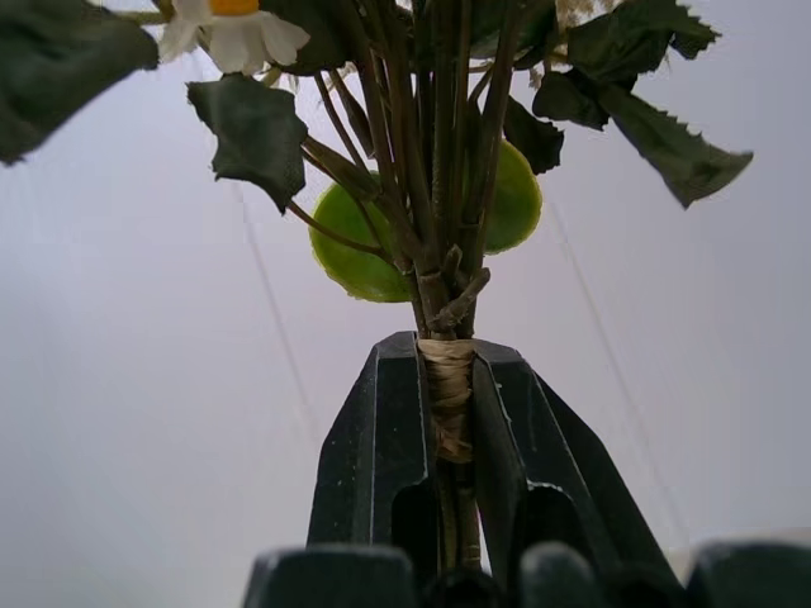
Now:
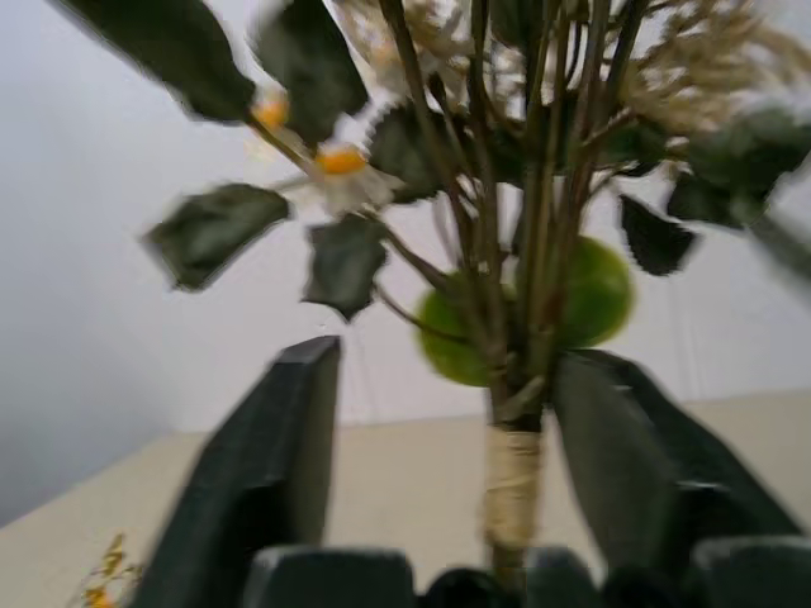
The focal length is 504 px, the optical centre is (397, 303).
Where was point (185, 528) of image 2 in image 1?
on the gripper
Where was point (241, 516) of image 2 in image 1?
on the gripper
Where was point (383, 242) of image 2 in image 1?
on the gripper
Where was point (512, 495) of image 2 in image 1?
moved
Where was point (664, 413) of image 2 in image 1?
on the gripper
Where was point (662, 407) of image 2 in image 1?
on the gripper
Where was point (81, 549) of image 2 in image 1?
out of view
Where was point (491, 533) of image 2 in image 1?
on the gripper
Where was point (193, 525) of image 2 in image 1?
on the gripper
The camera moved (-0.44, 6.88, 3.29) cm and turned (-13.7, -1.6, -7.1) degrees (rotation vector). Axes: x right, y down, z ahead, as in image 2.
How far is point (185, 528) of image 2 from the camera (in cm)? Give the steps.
Same point in image 1: it moves with the camera, so can't triangulate
Estimated depth ≈ 6.0 cm
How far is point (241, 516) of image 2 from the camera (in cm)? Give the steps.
Same point in image 1: it moves with the camera, so can't triangulate
Estimated depth ≈ 6.3 cm
